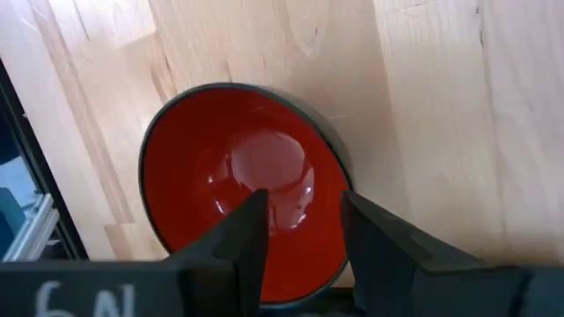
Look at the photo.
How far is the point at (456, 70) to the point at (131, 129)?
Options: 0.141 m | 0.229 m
0.229 m
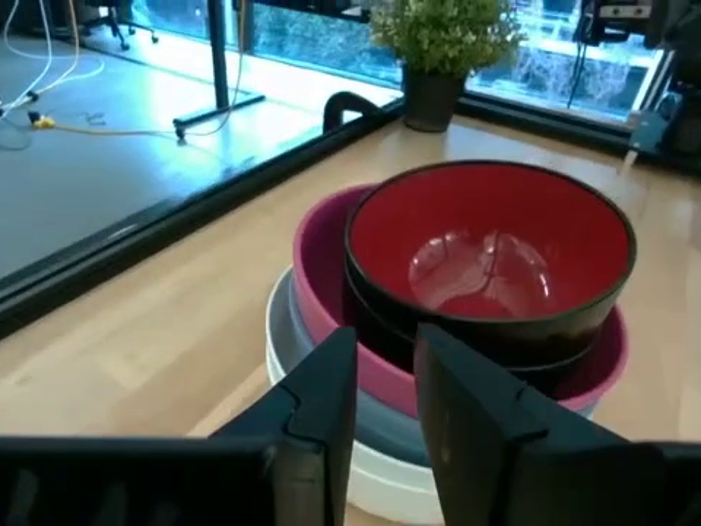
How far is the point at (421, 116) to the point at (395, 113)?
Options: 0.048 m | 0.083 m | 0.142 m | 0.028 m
0.048 m
